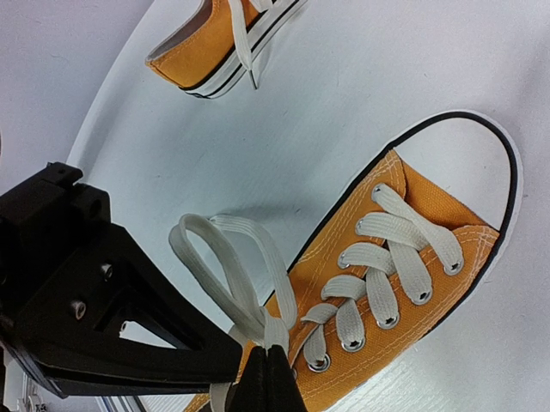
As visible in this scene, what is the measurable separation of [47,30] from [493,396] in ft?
2.347

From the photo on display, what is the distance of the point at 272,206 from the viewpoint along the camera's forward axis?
209 mm

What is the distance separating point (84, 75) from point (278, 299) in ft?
1.888

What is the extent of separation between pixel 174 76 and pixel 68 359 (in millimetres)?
227

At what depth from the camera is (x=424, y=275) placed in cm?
10.0

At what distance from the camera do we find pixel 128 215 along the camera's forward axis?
325 mm

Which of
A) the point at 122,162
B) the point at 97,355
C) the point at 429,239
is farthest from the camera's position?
the point at 122,162

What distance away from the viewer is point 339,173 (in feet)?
0.604

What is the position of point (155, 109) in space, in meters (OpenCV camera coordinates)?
(-0.137, -0.119, 0.331)

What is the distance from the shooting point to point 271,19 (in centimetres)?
22.2

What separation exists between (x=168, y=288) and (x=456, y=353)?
0.491 feet

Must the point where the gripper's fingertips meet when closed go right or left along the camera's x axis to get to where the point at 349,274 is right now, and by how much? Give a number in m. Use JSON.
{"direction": "right", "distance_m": 0.033}

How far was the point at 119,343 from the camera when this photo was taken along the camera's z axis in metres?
0.085

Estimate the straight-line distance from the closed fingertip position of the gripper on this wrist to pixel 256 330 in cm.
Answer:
2.1

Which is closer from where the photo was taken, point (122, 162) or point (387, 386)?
point (387, 386)

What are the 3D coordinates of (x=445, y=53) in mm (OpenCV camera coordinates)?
(116, -100, 152)

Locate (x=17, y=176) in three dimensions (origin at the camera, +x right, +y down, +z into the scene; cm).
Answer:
(-55.9, -6.8, 49.3)

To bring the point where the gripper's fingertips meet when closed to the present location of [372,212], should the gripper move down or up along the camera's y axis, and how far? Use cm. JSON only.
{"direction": "up", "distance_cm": 4.9}

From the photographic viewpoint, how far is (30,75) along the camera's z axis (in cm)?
39.2

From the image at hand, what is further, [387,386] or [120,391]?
[387,386]

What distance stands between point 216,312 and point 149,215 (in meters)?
0.136

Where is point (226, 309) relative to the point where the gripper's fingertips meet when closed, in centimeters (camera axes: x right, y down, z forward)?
(-2.0, -0.8, 2.6)

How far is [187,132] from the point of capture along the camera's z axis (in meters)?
0.282

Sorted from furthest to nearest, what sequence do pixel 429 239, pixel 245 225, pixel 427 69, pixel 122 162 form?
pixel 122 162 > pixel 245 225 > pixel 427 69 > pixel 429 239

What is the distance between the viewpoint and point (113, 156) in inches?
14.99

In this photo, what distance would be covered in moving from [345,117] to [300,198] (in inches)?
2.48

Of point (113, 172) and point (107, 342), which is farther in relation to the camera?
point (113, 172)
